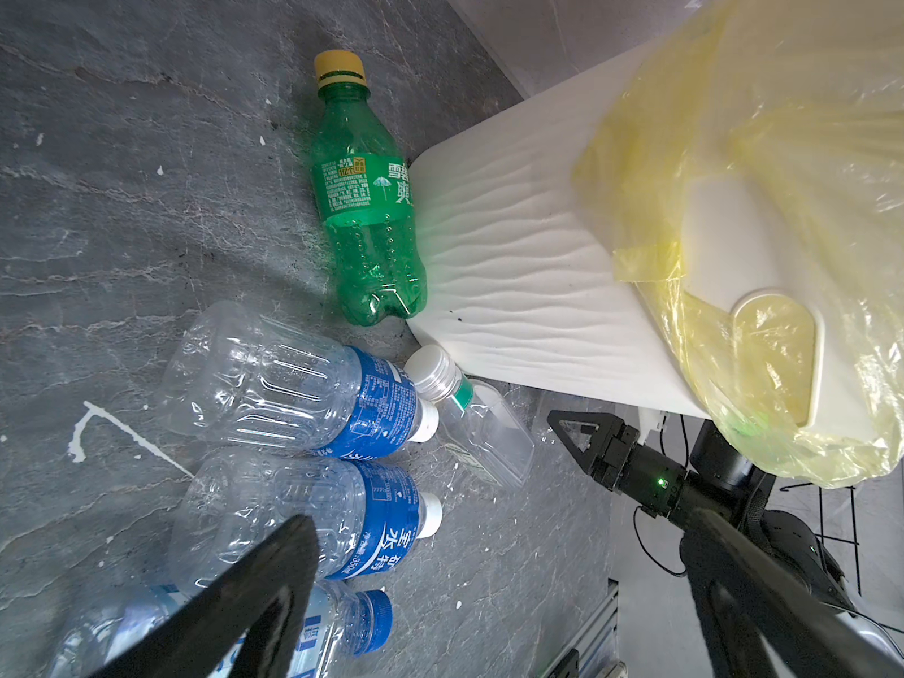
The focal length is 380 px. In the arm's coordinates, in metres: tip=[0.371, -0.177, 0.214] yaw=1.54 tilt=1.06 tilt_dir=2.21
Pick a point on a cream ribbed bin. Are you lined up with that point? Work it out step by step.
Cream ribbed bin: pixel (519, 252)
Where the gripper would land if lowered straight down: (198, 444)
Error right in the picture ≈ 0.110 m
Error up in the picture ≈ 0.103 m
Picture right, in the arm's axes = (cos(yaw), sin(yaw)) = (cos(1.54), sin(1.54)) = (0.031, 1.000)
Picture up, in the arm's axes = (-sin(yaw), cos(yaw)) = (-1.000, 0.031)
Move = error right × picture right + error up × picture up = 0.110 × (0.031, 1.000) + 0.103 × (-1.000, 0.031) = (-0.100, 0.113) m
New position = tip + move = (0.371, -0.177) + (-0.100, 0.113) = (0.271, -0.064) m
Distance to move = √((-0.100)² + 0.113²) = 0.151 m
Lined up (within 0.02 m)? 0.151 ≥ 0.02, so no
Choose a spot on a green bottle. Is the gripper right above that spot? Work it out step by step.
Green bottle: pixel (365, 194)
Where the gripper would land if lowered straight down: (198, 444)
Error right in the picture ≈ 0.055 m
Error up in the picture ≈ 0.137 m
Picture right, in the arm's axes = (cos(yaw), sin(yaw)) = (cos(1.54), sin(1.54)) = (0.031, 1.000)
Picture up, in the arm's axes = (-sin(yaw), cos(yaw)) = (-1.000, 0.031)
Move = error right × picture right + error up × picture up = 0.055 × (0.031, 1.000) + 0.137 × (-1.000, 0.031) = (-0.135, 0.059) m
New position = tip + move = (0.371, -0.177) + (-0.135, 0.059) = (0.236, -0.118) m
Distance to move = √((-0.135)² + 0.059²) = 0.147 m
Lined up (within 0.02 m)? 0.147 ≥ 0.02, so no
